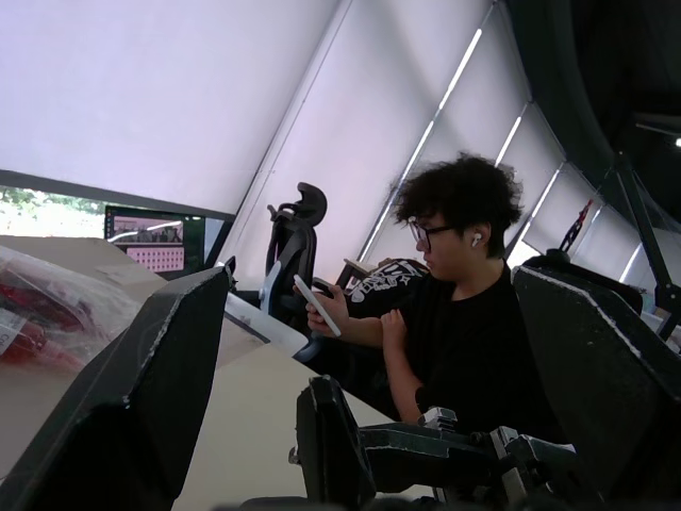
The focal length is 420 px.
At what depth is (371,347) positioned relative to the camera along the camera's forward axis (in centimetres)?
117.4

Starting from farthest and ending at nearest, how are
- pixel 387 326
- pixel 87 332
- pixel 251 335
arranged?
pixel 387 326 → pixel 251 335 → pixel 87 332

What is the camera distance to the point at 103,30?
0.863 metres

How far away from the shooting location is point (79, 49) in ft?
2.738

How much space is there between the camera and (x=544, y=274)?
3.62 inches

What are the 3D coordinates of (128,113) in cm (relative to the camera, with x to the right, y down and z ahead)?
(-50.5, -32.6, 98.6)

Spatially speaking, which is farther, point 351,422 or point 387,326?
point 387,326

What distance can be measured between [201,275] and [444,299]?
98.6 cm

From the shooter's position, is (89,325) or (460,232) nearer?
(89,325)

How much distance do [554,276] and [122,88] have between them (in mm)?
1086

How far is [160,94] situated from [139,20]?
0.170 m

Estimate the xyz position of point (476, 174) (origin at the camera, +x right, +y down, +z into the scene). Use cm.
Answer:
(27.6, -15.8, 85.9)

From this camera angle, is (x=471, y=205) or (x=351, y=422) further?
(x=471, y=205)

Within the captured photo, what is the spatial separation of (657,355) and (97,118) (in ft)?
3.548

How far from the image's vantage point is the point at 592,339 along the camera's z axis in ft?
0.240

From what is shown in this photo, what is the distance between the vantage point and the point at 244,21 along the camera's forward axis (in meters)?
1.186

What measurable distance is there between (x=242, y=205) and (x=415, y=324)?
2.694 ft

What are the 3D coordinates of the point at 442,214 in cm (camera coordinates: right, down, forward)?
(20.7, -7.6, 86.7)

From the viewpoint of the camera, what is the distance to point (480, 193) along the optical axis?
857mm

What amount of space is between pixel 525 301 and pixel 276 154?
1.570 meters

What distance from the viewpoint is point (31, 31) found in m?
0.749

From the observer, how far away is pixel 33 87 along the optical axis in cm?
78.0

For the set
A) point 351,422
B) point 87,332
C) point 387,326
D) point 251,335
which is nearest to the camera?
point 351,422
